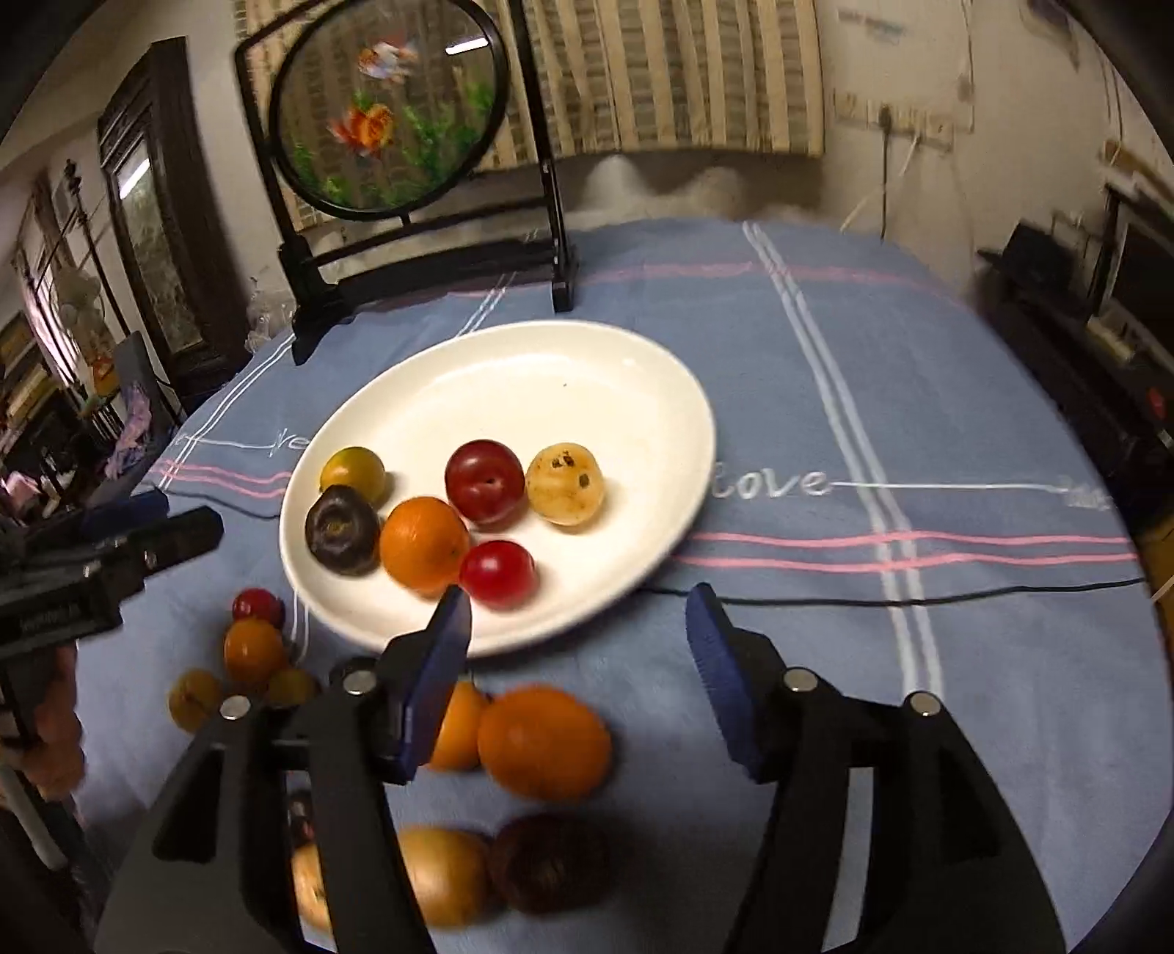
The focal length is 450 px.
Measured across, the tan round fruit at (564, 478) comes to 0.036 meters.
The tan round fruit at (564, 478) and the white oval plate at (532, 385) sit about 0.132 meters from each other.
Seen from the camera, the tan round fruit at (564, 478) lies at a depth of 0.204 meters.
